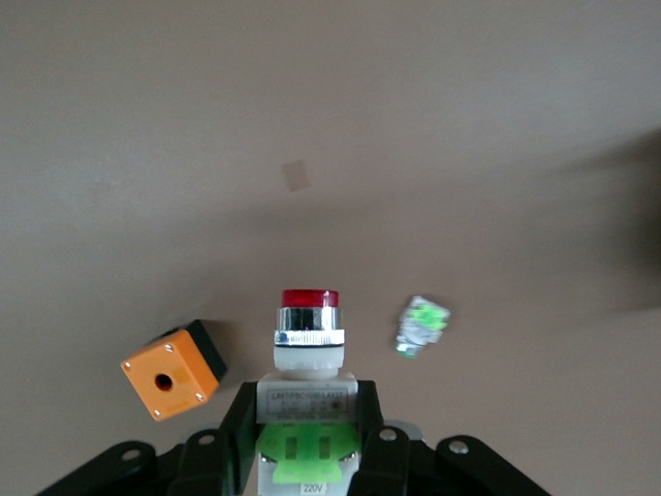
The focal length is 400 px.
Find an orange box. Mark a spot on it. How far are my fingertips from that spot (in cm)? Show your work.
Where the fingertips would meet: pixel (308, 403), depth: about 16.4 cm
Orange box: pixel (170, 376), depth: about 42.8 cm
Ahead = object depth - fingertip depth = 42.8 - 16.4 = 26.4 cm
Right of the fingertips: about -16.5 cm
Down from the fingertips: about 7.1 cm
Distance = sqrt(ahead^2 + right^2 + down^2) = sqrt(26.4^2 + (-16.5)^2 + 7.1^2) = 31.9 cm
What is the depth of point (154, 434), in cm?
52.5
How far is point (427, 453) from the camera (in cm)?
11.5
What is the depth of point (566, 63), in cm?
37.0
